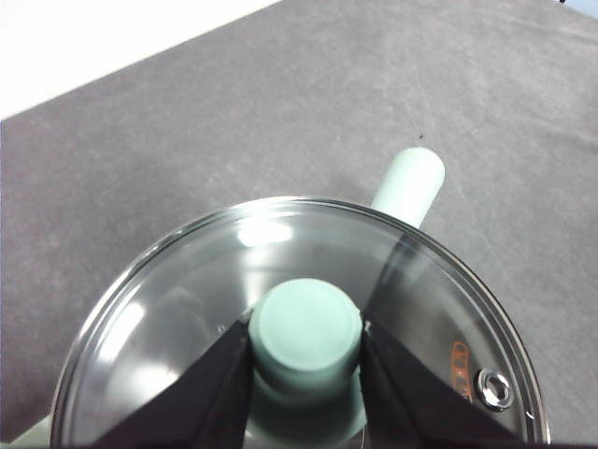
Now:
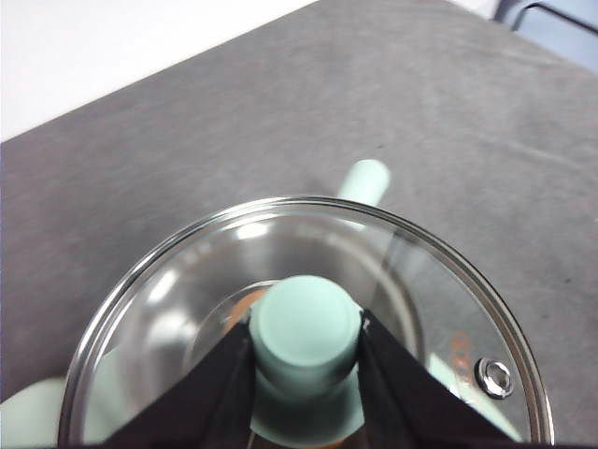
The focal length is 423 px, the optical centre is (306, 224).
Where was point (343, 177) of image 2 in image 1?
[381, 170]
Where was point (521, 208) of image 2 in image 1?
out of view
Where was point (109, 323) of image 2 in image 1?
moved
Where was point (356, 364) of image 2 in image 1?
moved
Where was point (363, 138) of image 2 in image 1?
[400, 127]
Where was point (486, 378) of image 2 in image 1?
moved
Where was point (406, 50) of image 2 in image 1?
[448, 26]
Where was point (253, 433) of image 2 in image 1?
moved
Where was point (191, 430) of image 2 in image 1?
on the gripper
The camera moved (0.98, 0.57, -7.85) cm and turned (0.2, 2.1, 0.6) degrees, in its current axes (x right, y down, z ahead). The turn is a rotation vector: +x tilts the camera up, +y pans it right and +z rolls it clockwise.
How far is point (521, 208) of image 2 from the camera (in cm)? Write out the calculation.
Same point in image 1: out of view, so can't triangulate
Depth ~ 47.2 cm
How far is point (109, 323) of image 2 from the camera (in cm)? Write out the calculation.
Same point in image 1: it moved, so can't triangulate
Depth ~ 15.7 cm
